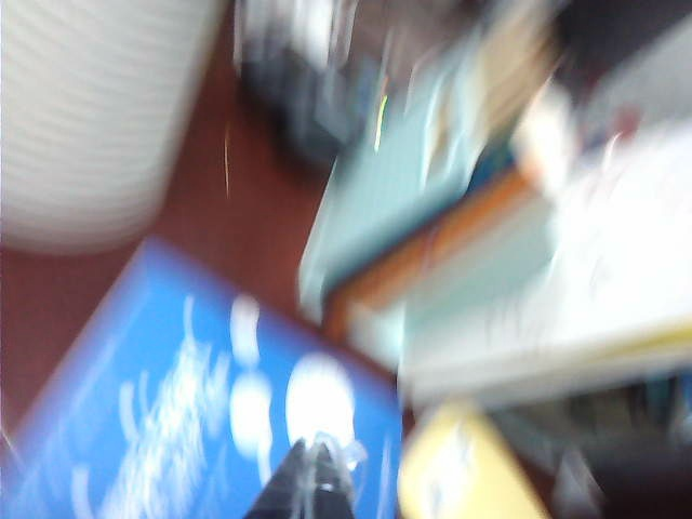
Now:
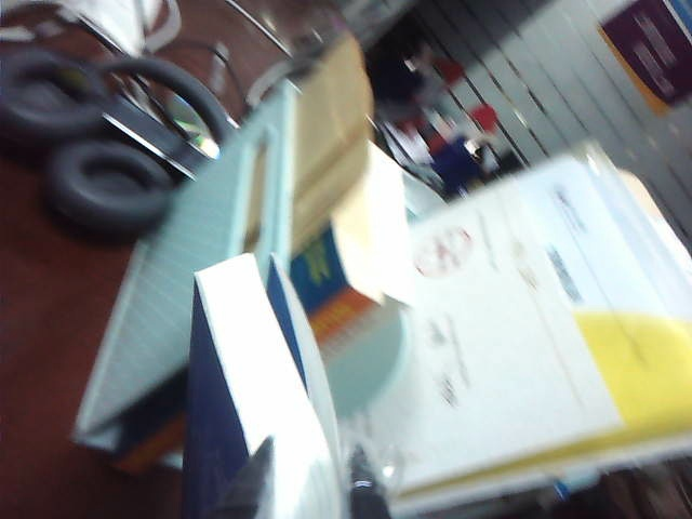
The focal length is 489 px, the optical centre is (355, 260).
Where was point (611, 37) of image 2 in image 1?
out of view
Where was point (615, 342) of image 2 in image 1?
out of view
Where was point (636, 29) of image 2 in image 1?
out of view
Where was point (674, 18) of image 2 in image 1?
out of view
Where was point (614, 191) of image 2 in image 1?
out of view
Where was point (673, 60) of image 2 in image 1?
out of view
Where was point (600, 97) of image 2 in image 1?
out of view
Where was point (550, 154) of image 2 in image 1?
out of view
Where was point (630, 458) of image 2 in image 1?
out of view
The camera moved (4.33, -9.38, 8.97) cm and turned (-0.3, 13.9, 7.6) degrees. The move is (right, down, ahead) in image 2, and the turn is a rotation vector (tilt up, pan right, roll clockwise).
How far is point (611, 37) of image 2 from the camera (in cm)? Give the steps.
Same point in image 1: out of view, so can't triangulate
Estimated depth ≈ 131.3 cm
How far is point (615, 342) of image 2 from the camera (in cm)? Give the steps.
Same point in image 1: out of view, so can't triangulate
Estimated depth ≈ 28.8 cm
